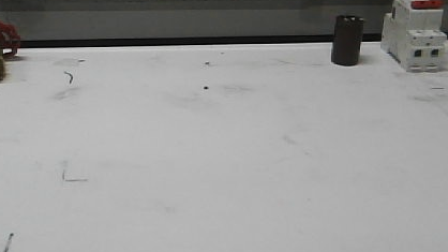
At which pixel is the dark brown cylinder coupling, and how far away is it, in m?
(346, 42), 0.578 m
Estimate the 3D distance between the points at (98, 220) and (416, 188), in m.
0.233
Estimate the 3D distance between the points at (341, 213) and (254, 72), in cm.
24.4
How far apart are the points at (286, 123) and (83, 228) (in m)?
0.213
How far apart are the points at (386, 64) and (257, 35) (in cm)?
15.6
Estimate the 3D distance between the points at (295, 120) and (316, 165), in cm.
7.2
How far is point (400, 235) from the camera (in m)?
0.343
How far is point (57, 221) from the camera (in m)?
0.362
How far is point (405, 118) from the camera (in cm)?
48.6
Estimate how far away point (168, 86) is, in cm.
55.7
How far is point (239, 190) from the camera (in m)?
0.389
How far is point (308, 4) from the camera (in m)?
0.648
